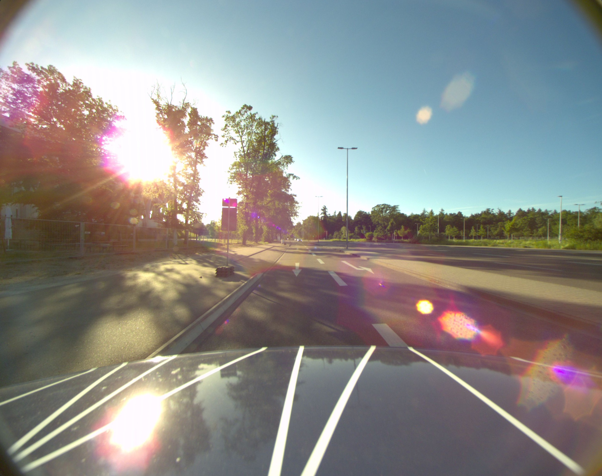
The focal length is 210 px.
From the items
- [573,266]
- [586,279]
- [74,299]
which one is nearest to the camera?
[74,299]

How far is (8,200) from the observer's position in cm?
1167

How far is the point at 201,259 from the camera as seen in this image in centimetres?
1428

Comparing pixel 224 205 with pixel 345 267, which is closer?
pixel 224 205

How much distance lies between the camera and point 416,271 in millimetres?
8829

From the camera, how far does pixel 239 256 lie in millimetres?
16826

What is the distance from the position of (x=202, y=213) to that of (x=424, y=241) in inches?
1543

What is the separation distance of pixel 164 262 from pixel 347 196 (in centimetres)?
1989

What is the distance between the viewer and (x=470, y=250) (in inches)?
847

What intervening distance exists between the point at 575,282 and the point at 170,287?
42.7ft

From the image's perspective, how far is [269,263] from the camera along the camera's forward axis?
14063mm

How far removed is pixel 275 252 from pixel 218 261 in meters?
9.59

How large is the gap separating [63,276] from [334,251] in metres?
20.5

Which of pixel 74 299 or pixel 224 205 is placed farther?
pixel 224 205

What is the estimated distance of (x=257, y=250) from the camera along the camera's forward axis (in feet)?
77.2

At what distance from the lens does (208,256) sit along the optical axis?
16.5m

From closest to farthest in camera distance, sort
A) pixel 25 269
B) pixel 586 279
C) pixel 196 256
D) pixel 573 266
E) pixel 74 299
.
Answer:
pixel 74 299, pixel 586 279, pixel 25 269, pixel 573 266, pixel 196 256

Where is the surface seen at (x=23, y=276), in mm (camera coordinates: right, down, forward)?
(-9825, 1271, 7457)

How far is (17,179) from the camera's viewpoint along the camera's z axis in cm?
1867

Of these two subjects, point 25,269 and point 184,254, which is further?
point 184,254

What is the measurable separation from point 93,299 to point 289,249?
2417 cm

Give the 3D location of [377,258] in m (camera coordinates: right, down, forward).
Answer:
(5.01, 1.23, 14.14)

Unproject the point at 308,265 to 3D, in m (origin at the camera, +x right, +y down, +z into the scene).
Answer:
(0.40, 1.52, 12.80)
